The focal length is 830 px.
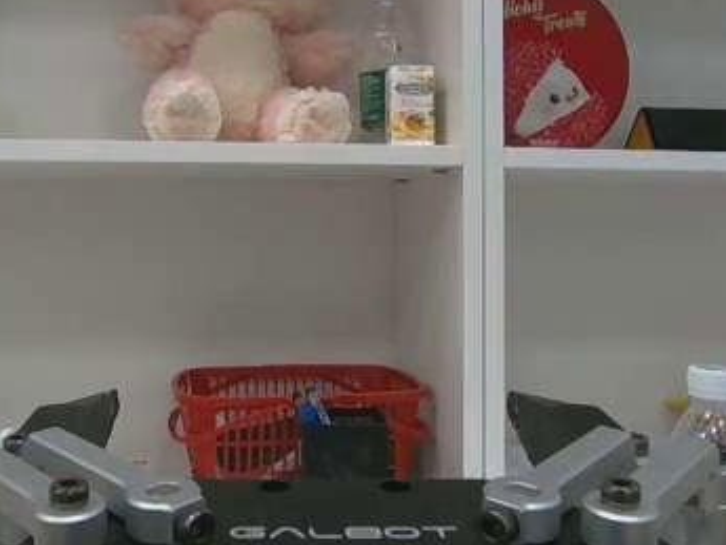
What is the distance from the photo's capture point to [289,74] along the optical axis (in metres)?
0.82

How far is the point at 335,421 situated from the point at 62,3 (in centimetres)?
54.0

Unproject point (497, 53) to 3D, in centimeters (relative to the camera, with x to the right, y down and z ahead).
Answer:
(11.7, -19.3, 72.6)

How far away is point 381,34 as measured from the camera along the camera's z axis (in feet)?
2.61

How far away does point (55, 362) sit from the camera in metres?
0.87

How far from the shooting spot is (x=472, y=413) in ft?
2.41

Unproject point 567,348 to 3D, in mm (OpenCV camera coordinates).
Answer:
(237, 87, 1003)

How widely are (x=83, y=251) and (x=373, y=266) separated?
326 mm

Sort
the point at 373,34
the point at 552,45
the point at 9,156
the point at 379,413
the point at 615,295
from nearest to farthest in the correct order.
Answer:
the point at 9,156, the point at 379,413, the point at 373,34, the point at 552,45, the point at 615,295

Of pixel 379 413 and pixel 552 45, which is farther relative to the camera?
pixel 552 45

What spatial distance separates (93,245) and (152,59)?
0.725ft

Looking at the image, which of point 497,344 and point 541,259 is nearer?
point 497,344

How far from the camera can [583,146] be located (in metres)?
0.92

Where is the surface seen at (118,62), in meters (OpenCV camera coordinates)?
(-0.268, -0.231, 0.865)

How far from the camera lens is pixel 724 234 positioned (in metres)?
1.04

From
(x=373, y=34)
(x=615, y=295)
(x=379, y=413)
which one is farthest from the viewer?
(x=615, y=295)

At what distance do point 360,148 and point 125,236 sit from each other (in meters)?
0.32

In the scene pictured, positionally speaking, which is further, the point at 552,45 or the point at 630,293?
the point at 630,293

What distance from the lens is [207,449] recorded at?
2.454 feet

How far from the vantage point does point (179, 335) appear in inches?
35.43

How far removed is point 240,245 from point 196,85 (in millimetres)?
256

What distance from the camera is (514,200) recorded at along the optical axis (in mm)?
974

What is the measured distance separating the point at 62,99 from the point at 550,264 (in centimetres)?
59.0
